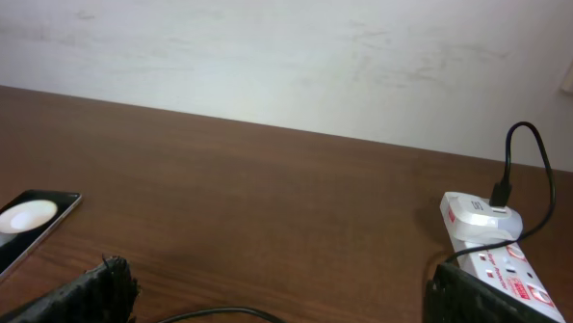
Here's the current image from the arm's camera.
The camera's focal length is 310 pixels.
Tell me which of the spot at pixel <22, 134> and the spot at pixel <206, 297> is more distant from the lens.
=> Comparing the spot at pixel <206, 297> and the spot at pixel <22, 134>, the more distant object is the spot at pixel <22, 134>.
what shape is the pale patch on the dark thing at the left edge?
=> it looks like a rounded oval.
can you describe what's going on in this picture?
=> a brown wooden surface sits against a plain pale wall. on the right there's a white power strip with a white plug adapter in it and a black cable coming out, and on the left there's part of a dark object with a white round patch. dark gripper fingers show at the bottom corners.
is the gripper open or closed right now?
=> it looks open
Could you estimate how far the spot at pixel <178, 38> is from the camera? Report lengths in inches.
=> The z-distance from the camera to the spot at pixel <178, 38> is 23.4 inches.
